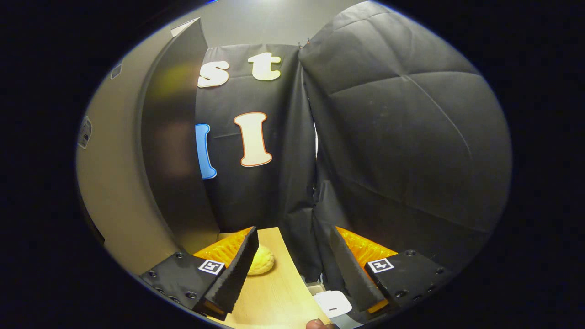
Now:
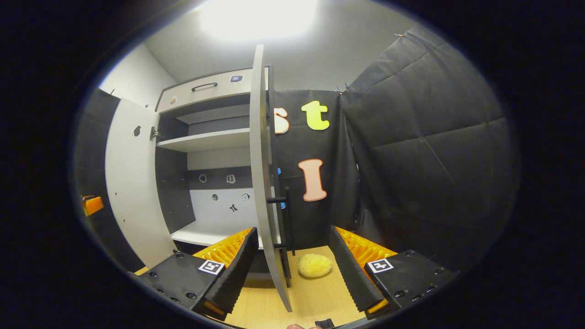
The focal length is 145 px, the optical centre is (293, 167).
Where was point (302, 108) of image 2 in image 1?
[249, 59]
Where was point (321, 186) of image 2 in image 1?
[263, 147]
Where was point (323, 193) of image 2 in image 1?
[268, 157]
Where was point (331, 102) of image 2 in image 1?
[287, 54]
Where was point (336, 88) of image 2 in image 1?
[297, 43]
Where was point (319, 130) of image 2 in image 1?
[266, 80]
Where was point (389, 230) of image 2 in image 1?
[355, 210]
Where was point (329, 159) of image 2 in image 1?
[277, 115]
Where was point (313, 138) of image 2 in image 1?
[257, 90]
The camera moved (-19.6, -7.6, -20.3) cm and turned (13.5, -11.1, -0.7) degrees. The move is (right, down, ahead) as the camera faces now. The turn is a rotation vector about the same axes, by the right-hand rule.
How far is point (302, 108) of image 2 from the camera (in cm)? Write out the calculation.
Same point in image 1: (249, 59)
Lens distortion: too large to triangulate
Estimated depth ≈ 105.5 cm
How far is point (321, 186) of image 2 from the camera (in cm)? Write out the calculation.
Same point in image 1: (263, 147)
Lens distortion: small
With the camera's turn undone = (263, 147) rotated by (-13.5, 11.1, 0.7) degrees = (292, 181)
Disparity in x = 292 − 321 = -29 px
Pixels from centre = 292 − 293 = -1 px
Depth = (focal length × move right − pixels from centre × move ahead) ÷ disparity = (145 × (-19.6) − (-1) × (-20.3)) ÷ (-29) = (-2842 − 20.3) ÷ (-29) = -2862.3 ÷ (-29) = 98.7 cm
